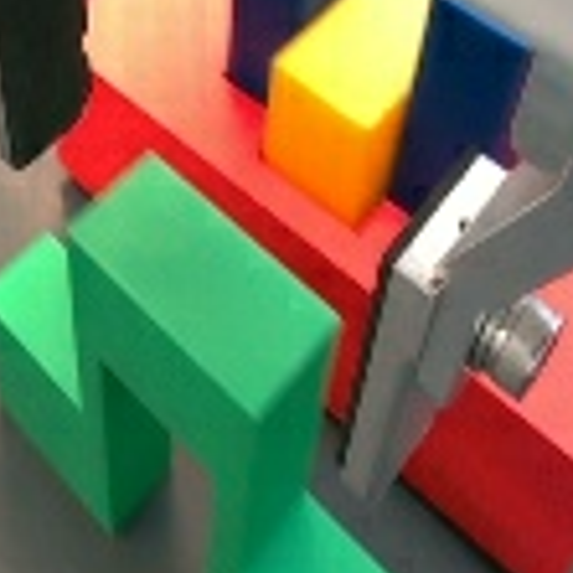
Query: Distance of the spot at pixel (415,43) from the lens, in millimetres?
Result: 275 millimetres
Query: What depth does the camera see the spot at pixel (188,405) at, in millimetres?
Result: 187 millimetres
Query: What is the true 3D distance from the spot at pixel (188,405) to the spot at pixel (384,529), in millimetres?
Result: 112 millimetres
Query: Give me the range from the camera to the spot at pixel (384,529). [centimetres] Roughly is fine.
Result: 27 centimetres
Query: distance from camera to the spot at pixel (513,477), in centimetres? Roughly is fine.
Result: 25 centimetres
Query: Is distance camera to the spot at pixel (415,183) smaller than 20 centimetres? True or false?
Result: false
